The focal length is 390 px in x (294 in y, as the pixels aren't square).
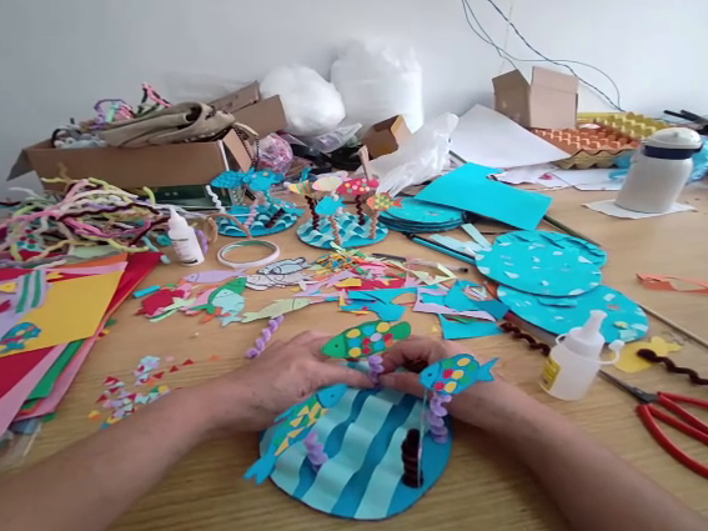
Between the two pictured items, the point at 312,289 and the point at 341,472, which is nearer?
the point at 341,472

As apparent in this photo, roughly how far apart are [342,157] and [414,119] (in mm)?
248

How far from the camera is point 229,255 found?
578mm

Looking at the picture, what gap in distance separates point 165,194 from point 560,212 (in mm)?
730

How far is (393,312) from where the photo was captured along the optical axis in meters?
0.456

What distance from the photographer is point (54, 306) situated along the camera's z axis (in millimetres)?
461

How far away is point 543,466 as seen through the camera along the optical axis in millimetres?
266

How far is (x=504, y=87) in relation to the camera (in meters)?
1.090

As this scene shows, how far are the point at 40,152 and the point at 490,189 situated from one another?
792mm

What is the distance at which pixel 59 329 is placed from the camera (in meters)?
0.425

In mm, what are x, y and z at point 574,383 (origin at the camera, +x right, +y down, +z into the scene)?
(174, 121, 335)

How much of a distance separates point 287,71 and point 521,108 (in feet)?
2.232

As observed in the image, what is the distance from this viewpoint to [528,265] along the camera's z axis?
0.526 meters

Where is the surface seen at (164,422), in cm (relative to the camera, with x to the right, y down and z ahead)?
(-11.7, 12.6, 25.6)

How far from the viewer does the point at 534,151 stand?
974mm

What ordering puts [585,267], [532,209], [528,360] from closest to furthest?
[528,360]
[585,267]
[532,209]

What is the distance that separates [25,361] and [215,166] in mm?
447

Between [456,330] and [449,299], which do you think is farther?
[449,299]

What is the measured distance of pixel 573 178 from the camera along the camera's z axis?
0.872 metres

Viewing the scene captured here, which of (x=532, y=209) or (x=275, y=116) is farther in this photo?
(x=275, y=116)

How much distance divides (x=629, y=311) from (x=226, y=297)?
0.458m

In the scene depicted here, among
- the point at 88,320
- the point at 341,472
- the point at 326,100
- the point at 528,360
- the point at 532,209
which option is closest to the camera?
the point at 341,472

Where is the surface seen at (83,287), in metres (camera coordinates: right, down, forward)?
(-0.341, 0.035, 0.490)
